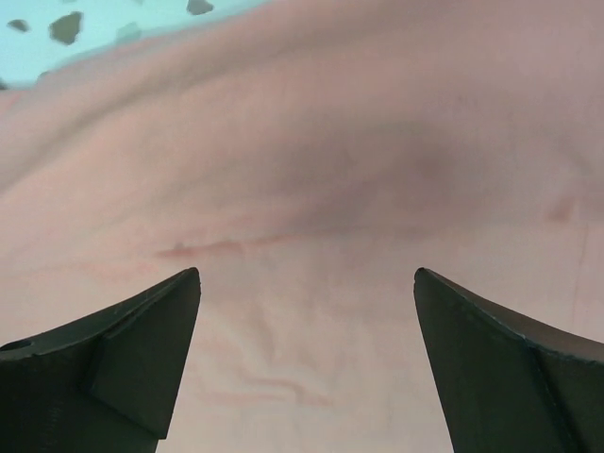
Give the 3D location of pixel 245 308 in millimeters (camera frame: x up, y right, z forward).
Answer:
(-45, -38, 221)

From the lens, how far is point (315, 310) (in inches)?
8.47

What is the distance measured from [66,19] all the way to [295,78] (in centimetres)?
10.7

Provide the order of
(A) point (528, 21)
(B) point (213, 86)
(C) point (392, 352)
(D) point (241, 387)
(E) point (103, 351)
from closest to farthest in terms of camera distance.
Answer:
(E) point (103, 351)
(A) point (528, 21)
(B) point (213, 86)
(C) point (392, 352)
(D) point (241, 387)

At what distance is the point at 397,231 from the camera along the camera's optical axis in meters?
0.187

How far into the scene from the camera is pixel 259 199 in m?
0.190

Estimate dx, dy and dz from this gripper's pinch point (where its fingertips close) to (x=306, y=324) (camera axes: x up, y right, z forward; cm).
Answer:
(-3.7, -0.1, 7.1)

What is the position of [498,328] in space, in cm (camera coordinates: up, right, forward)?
(-2.2, 4.3, 8.4)

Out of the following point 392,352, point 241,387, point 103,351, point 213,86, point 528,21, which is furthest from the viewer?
point 241,387

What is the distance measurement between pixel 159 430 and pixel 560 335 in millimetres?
108

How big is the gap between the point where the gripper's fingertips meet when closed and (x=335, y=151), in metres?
0.062

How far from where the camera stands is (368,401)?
0.241 metres

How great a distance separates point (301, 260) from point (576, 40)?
15.2 centimetres

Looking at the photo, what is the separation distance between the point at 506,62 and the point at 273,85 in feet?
0.319

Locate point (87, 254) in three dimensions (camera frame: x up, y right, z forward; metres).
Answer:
(-0.013, -0.134, 0.221)

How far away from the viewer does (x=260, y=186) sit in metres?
0.187

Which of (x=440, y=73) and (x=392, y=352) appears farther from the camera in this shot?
(x=392, y=352)

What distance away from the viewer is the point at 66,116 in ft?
0.608

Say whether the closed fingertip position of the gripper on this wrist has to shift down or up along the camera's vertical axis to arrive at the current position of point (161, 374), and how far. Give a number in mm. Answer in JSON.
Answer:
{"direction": "down", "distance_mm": 24}

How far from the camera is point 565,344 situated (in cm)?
7.2

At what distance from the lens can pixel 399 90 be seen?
0.158 meters

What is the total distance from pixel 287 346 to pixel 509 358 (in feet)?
0.550

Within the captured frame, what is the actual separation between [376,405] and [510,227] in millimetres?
142

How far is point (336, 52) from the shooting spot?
156 mm

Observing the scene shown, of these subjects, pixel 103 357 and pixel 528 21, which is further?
pixel 528 21

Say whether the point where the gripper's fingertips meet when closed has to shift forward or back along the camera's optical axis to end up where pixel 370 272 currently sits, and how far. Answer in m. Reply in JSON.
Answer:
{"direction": "forward", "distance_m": 0.049}

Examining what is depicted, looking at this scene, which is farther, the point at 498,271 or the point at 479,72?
the point at 498,271
